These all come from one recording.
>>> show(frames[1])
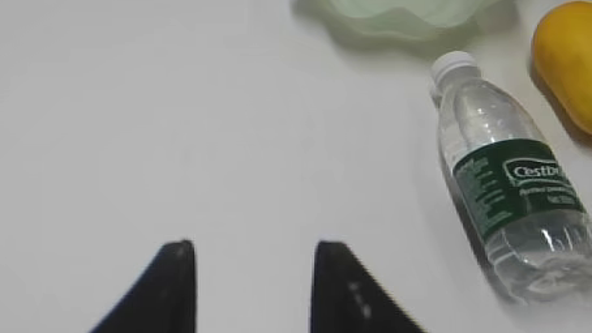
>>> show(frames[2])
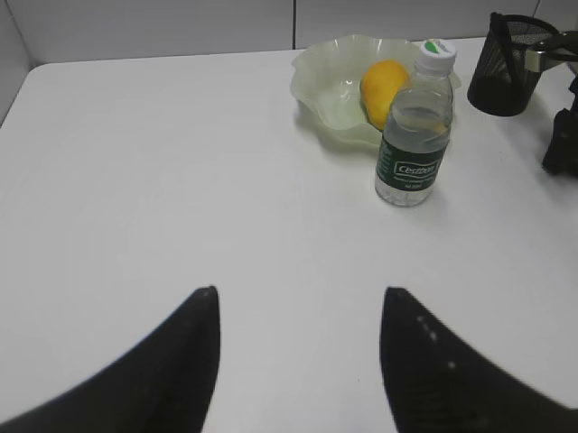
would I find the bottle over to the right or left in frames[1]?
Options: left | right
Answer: right
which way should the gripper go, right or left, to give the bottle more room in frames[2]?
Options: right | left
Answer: left
